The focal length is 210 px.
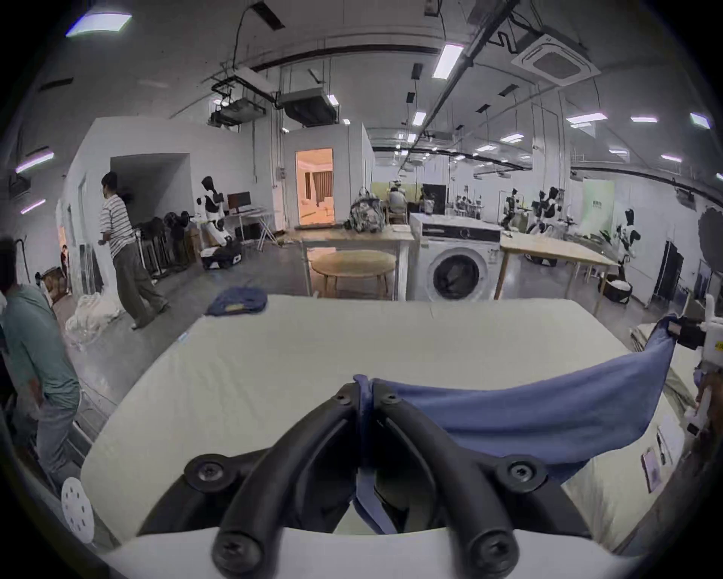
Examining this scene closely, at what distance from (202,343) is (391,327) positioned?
0.70 m

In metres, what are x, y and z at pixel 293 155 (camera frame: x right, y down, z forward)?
(-1.989, -3.927, 5.261)

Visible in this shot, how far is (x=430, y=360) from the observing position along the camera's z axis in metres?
0.61

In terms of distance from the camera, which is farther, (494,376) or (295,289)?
(295,289)

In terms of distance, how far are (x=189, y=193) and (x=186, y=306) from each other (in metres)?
2.92

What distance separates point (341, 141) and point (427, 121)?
3107mm

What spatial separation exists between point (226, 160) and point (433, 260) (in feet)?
18.06

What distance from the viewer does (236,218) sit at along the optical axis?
4.54m

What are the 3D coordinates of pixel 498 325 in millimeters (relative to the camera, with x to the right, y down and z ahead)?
(548, 142, 743)

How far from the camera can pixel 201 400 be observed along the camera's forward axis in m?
0.42

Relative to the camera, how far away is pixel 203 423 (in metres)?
0.36

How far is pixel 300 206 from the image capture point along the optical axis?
6073 mm

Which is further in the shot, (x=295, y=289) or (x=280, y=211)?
(x=280, y=211)

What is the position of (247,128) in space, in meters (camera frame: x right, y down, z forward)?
(-3.112, -4.407, 4.232)

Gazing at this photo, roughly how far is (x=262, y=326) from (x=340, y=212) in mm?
5706

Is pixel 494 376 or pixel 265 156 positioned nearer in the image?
pixel 494 376

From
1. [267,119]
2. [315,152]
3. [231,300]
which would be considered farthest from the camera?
[315,152]

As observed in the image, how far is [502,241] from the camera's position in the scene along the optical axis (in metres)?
1.37

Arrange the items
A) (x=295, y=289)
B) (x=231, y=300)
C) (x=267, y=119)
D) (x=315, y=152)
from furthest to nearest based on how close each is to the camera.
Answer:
(x=315, y=152) → (x=267, y=119) → (x=295, y=289) → (x=231, y=300)

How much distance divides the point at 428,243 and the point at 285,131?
6242mm

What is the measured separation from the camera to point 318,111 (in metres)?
3.93

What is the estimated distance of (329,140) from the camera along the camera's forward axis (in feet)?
16.55

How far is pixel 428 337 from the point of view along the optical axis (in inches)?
28.01
